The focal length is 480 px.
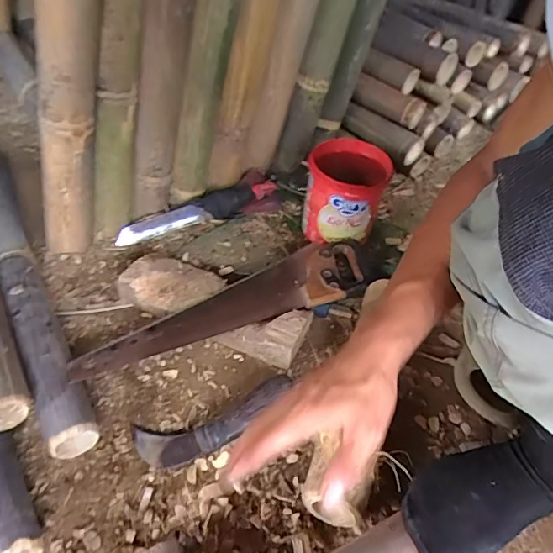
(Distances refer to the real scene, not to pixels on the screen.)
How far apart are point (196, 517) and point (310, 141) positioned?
2.475 feet

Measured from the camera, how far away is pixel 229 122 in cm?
86.2

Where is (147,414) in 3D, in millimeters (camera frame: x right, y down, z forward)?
(-175, 187, 646)

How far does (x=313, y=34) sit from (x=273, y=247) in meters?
0.392

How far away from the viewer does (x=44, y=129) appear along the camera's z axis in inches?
25.98

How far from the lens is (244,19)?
0.758 metres

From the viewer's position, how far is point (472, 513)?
459 millimetres

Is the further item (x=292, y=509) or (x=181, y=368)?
(x=181, y=368)

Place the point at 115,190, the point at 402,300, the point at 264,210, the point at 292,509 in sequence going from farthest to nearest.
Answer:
the point at 264,210 → the point at 115,190 → the point at 292,509 → the point at 402,300

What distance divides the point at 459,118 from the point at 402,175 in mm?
281

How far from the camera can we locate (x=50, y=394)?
599 mm

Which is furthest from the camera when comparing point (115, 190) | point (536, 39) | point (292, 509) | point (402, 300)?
point (536, 39)

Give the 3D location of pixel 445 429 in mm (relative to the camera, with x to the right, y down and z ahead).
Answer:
(232, 210, 657)

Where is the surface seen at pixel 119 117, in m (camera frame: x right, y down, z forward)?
(-0.237, -0.241, 0.722)

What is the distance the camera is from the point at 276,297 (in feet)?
2.460

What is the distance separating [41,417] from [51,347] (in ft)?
0.303

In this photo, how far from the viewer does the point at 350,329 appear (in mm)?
768

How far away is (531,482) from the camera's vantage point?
460 millimetres

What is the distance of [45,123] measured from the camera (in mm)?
653

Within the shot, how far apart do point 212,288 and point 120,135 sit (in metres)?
0.277

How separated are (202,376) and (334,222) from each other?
352mm

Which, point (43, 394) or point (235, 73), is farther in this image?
point (235, 73)

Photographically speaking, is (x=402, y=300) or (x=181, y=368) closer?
(x=402, y=300)
